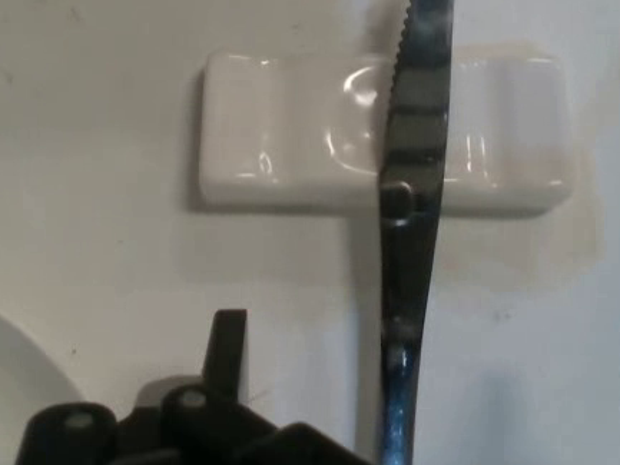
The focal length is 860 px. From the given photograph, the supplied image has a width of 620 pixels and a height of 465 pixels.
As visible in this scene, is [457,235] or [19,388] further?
[457,235]

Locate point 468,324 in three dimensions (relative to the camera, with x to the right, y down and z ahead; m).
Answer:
(0.042, 0.025, 0.236)

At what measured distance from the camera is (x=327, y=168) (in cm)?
22.4

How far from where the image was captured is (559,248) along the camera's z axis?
9.46 inches

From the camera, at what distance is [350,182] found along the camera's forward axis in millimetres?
224

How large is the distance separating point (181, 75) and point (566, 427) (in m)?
0.140

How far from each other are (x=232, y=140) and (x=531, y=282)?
0.294 feet

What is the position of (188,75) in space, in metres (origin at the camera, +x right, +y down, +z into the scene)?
(-0.034, -0.044, 0.240)

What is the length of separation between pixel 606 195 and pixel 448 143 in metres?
0.050

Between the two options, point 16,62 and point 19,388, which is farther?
point 16,62

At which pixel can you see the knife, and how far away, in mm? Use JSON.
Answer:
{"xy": [411, 138], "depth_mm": 223}

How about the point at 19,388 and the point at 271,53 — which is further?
the point at 271,53

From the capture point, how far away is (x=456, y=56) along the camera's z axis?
235mm

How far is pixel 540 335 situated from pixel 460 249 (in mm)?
31

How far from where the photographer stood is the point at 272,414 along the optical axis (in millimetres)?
229

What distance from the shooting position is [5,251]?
0.230 metres

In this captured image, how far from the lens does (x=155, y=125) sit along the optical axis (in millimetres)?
237

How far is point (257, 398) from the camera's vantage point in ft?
0.752
